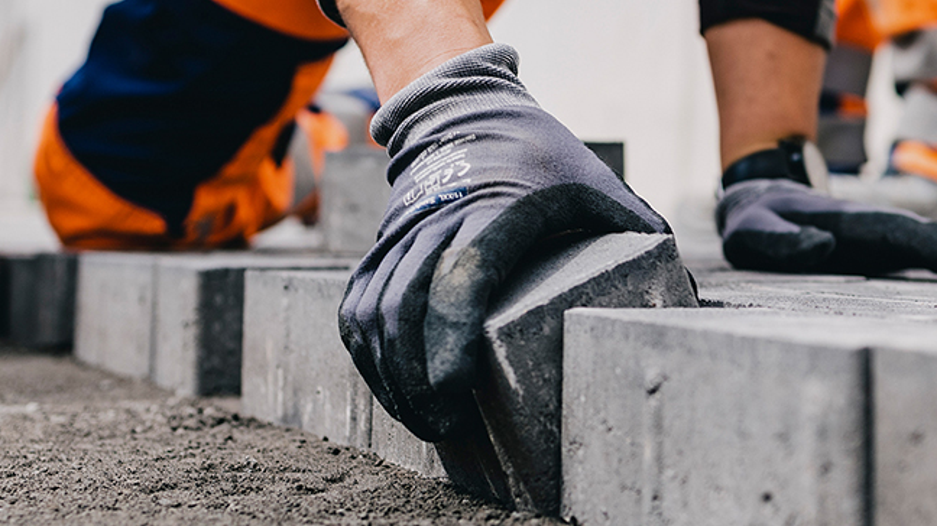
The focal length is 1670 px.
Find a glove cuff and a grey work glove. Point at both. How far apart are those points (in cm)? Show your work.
Glove cuff: at (454, 90), depth ≈ 88.3 cm
Grey work glove: at (466, 229), depth ≈ 81.8 cm
Difference in the image plane ≈ 6.9 cm
Depth difference = 88.3 - 81.8 = 6.5 cm
Total distance = √(difference in the image plane² + depth difference²) = √(6.9² + 6.5²) = 9.5 cm
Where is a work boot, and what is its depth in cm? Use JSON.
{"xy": [931, 201], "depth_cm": 191.7}
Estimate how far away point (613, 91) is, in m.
2.78
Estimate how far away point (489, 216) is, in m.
0.82
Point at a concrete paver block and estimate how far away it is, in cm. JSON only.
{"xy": [723, 442], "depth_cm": 73.4}
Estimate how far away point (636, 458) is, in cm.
77.5
